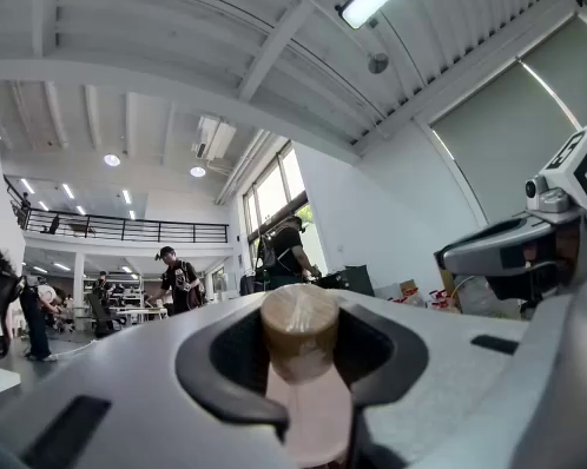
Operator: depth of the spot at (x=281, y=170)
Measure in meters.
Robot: The spot at (x=281, y=170) sits about 5.08 m away.
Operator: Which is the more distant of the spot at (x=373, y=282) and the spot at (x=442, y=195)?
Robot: the spot at (x=373, y=282)
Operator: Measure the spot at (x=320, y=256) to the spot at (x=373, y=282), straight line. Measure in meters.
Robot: Somewhere around 1.69 m.
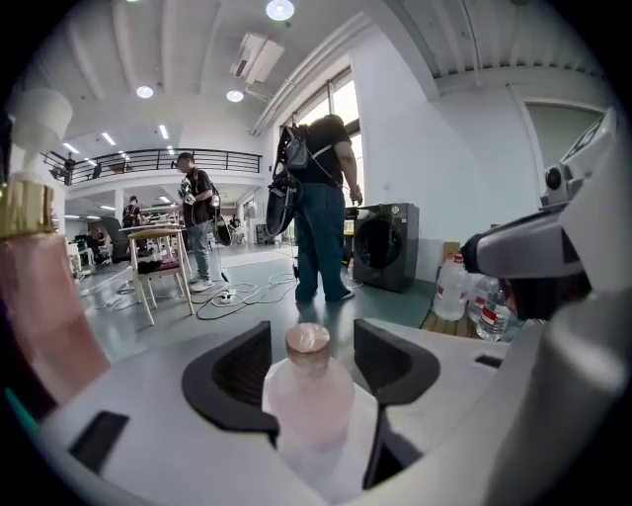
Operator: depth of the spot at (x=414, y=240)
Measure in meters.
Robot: The spot at (x=414, y=240) sits about 1.41 m away.
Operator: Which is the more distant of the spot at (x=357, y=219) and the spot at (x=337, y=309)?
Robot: the spot at (x=357, y=219)
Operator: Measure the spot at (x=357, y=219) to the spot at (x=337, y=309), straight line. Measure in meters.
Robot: Somewhere around 0.95 m.
